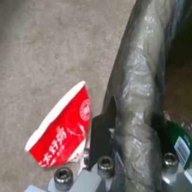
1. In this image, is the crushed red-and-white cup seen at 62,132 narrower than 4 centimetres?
No
